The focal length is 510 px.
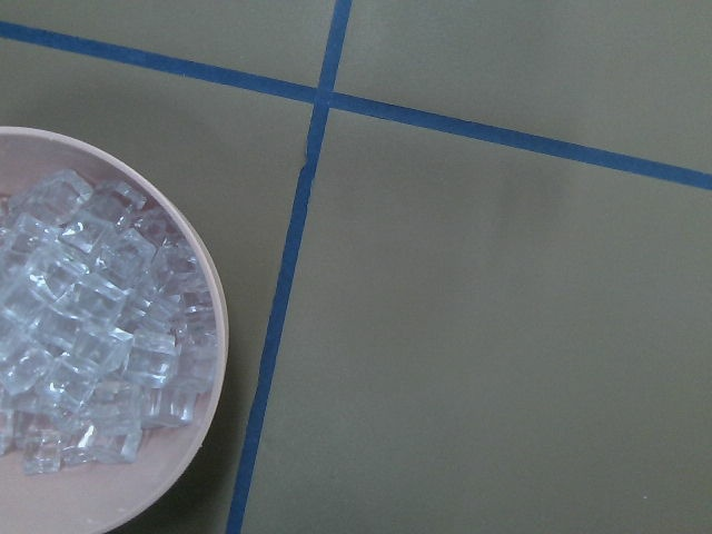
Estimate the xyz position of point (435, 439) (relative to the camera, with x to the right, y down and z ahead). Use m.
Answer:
(0.052, 0.116, 0.342)

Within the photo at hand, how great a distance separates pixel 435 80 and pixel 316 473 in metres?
0.27

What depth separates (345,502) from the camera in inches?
13.58

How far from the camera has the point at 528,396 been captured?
341 millimetres

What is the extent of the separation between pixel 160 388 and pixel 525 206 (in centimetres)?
24.7

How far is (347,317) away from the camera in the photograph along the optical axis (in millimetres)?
338

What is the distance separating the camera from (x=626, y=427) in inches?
13.47

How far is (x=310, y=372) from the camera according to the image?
1.115 ft

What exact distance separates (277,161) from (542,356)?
0.21 meters

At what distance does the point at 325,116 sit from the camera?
0.33m

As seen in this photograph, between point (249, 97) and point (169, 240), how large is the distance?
0.11m

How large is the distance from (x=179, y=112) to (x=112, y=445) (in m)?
0.21

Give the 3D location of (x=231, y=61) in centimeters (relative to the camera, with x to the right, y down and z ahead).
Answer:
(-8.0, -13.0, 32.8)

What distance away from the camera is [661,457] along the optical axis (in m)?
0.34

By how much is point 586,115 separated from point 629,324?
139 millimetres

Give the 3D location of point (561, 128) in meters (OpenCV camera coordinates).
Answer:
(0.131, -0.088, 0.330)

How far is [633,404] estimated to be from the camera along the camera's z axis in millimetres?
341

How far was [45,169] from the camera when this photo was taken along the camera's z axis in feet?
0.91
